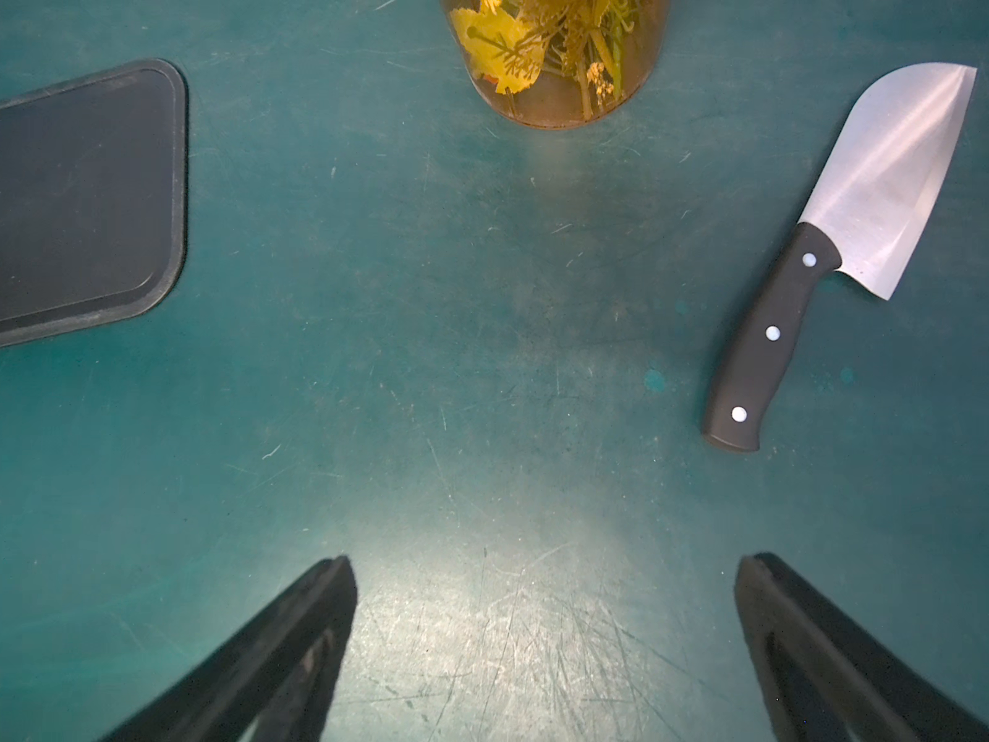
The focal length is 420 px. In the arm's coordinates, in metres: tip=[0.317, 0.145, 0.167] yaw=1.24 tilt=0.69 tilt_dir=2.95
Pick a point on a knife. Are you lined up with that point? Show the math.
Knife: pixel (872, 199)
Spot straight below the gripper: (575, 513)
Error right in the picture ≈ 0.186 m
Error up in the picture ≈ 0.176 m
Picture right, in the arm's axes = (cos(yaw), sin(yaw)) = (cos(1.24), sin(1.24)) = (0.325, 0.946)
Picture up, in the arm's axes = (-sin(yaw), cos(yaw)) = (-0.946, 0.325)
Move = error right · picture right + error up · picture up = 0.186 · (0.325, 0.946) + 0.176 · (-0.946, 0.325) = (-0.106, 0.233) m
Goal = tip + move = (0.317, 0.145) + (-0.106, 0.233) = (0.211, 0.378) m
Distance to move = √((-0.106)² + 0.233²) = 0.256 m
Lined up (within 0.02 m)? 0.256 ≥ 0.02, so no
